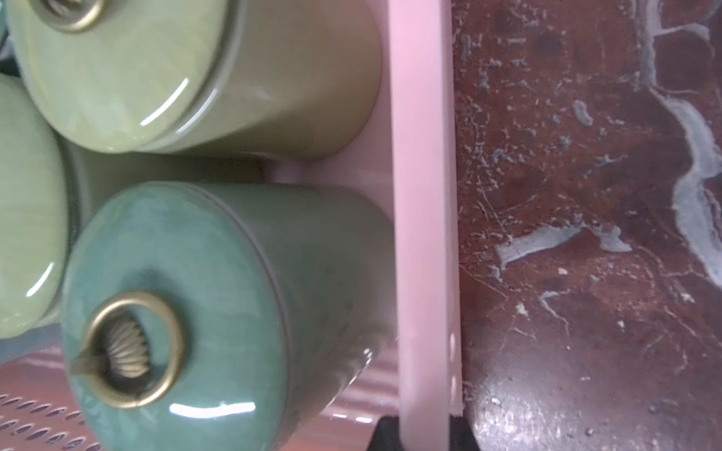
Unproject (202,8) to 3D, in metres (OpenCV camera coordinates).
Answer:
(-0.035, -0.046, 0.093)

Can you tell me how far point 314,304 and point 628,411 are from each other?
5.11 inches

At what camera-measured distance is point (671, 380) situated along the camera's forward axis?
0.13 meters

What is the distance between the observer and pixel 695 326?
0.12m

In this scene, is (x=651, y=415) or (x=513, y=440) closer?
(x=651, y=415)

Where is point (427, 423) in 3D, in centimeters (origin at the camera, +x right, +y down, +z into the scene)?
(1.4, 3.9, 8.0)

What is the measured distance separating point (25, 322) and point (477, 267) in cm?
15.2

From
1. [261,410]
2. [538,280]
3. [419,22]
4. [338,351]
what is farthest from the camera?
[538,280]

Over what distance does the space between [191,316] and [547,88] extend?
137 millimetres

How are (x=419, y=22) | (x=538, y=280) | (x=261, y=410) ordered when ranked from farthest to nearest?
(x=538, y=280)
(x=261, y=410)
(x=419, y=22)

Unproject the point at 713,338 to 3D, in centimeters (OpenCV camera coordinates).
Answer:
(12.8, 3.9, 12.3)

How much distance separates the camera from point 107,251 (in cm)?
11.0

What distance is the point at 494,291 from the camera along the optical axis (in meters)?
0.16

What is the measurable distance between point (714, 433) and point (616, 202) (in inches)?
3.44

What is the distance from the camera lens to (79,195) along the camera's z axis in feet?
0.42

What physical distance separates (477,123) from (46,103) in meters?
0.14

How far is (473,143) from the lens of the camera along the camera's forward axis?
0.15 m

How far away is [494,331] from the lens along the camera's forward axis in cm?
15.9

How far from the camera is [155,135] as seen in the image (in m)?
0.10

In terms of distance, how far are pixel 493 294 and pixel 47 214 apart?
0.15 metres

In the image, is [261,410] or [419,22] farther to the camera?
[261,410]

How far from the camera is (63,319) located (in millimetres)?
120
